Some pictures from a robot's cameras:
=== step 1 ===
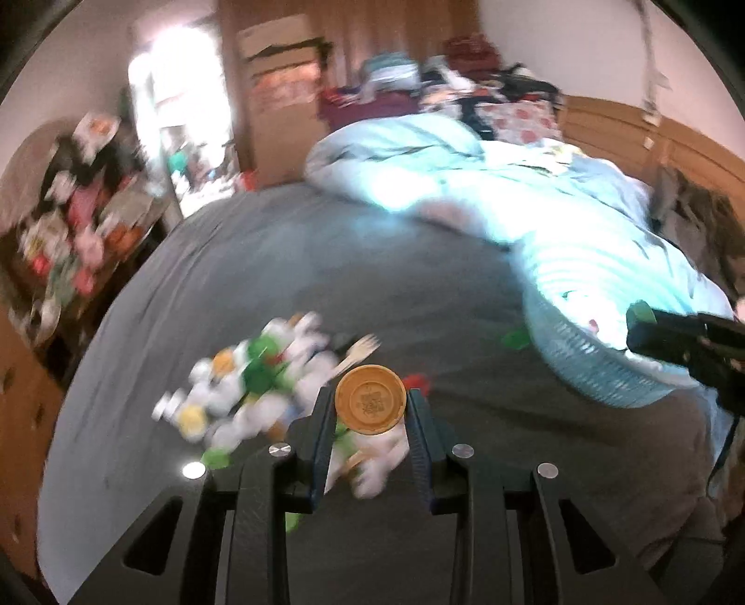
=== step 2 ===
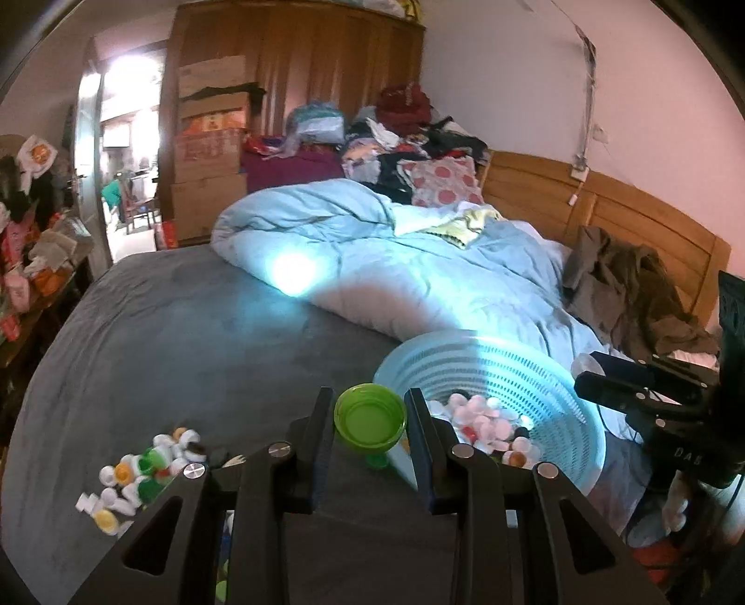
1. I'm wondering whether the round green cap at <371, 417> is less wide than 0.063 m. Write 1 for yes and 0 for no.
1
